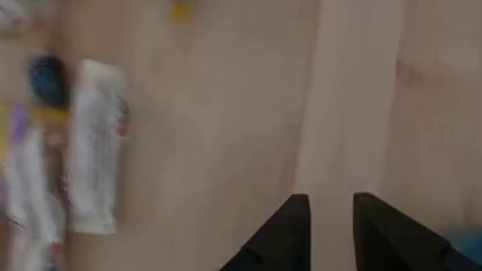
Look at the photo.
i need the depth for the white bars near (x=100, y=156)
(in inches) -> 7.9 inches
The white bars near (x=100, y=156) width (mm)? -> 24 millimeters
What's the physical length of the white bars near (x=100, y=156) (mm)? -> 84 millimeters
